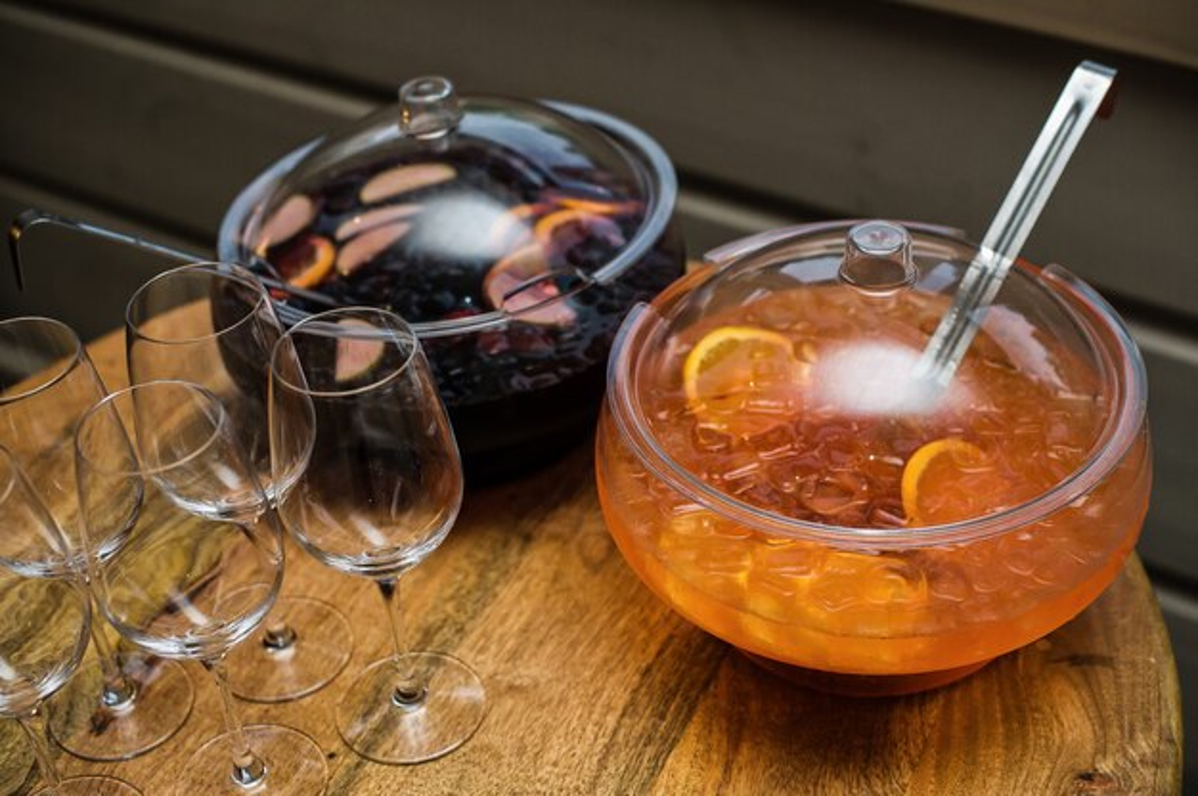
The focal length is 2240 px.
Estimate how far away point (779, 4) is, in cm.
159.6
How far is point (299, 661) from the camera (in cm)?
122.8
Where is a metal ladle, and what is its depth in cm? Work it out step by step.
Pixel: (138, 242)
Endpoints: (12, 226), (337, 303)
Size in the image = √((337 - 12)² + (303 - 226)²) = 334 px
Actual size ≈ 18.9 cm
Depth = focal length · actual size / size in the image = 2240 · 18.9 / 334 = 126.8 cm
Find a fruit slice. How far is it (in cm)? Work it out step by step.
Pixel: (743, 377)
Endpoints: (684, 372), (798, 383)
Size in the image = √((798 - 684)² + (383 - 372)²) = 115 px
Actual size ≈ 6.1 cm
Depth = focal length · actual size / size in the image = 2240 · 6.1 / 115 = 118.8 cm
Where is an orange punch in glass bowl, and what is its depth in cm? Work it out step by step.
Pixel: (873, 456)
Endpoints: (601, 433), (1149, 479)
Size in the image = √((1149 - 601)² + (479 - 433)²) = 550 px
Actual size ≈ 28.1 cm
Depth = focal length · actual size / size in the image = 2240 · 28.1 / 550 = 114.4 cm
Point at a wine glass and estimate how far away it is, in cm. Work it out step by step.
Pixel: (374, 508)
Endpoints: (335, 312), (423, 760)
Size in the image = √((423 - 335)² + (760 - 312)²) = 457 px
Actual size ≈ 22.9 cm
Depth = focal length · actual size / size in the image = 2240 · 22.9 / 457 = 112.2 cm
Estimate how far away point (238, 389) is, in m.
1.230
